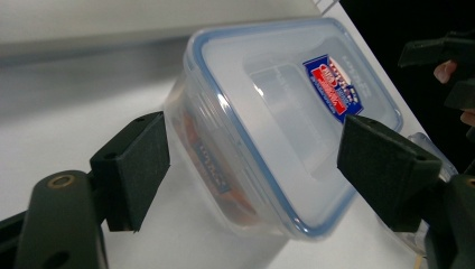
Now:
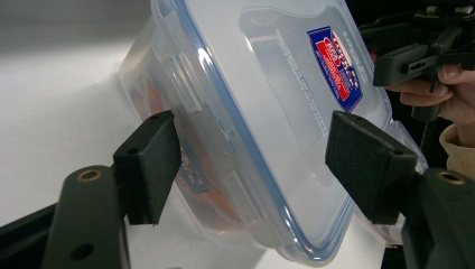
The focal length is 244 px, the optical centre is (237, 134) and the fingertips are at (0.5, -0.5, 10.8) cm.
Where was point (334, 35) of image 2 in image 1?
[331, 61]
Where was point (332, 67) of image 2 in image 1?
[328, 88]
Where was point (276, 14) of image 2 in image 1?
[274, 54]
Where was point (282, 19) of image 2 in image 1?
[280, 58]
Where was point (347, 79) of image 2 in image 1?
[345, 95]
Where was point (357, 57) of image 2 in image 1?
[359, 76]
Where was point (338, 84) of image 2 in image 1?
[335, 101]
